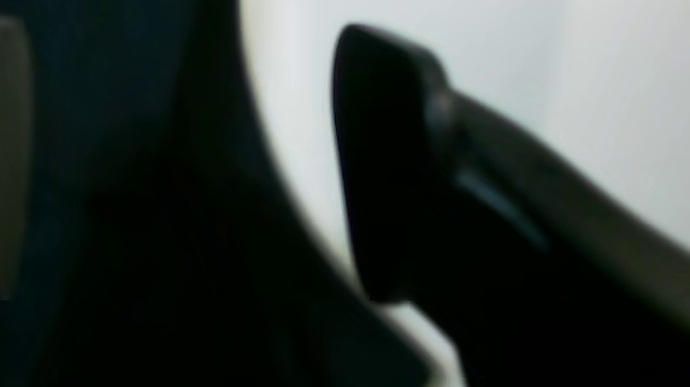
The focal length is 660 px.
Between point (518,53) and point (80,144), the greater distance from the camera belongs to point (518,53).
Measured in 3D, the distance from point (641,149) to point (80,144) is 16 cm.
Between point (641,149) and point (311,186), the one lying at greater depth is point (641,149).
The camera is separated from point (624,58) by 21 cm.
